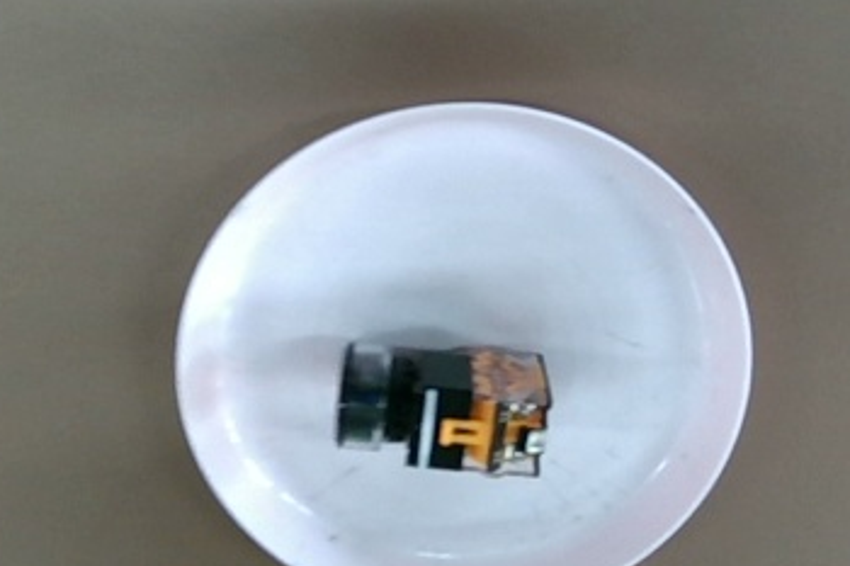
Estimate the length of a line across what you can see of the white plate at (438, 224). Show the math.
True span: about 18.4 cm
Edge pixels: (178, 360), (749, 360)
Span in the image = 749 - 178 = 571 px
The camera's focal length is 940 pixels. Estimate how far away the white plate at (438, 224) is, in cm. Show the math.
Distance from the camera = focal length * true span / span in the image = 940 * 18.4 / 571 = 30.3 cm
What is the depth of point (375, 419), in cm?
29.2
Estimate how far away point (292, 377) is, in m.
0.321
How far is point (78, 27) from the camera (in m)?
0.281
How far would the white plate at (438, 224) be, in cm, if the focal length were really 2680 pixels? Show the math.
Distance from the camera = focal length * true span / span in the image = 2680 * 18.4 / 571 = 86.4 cm
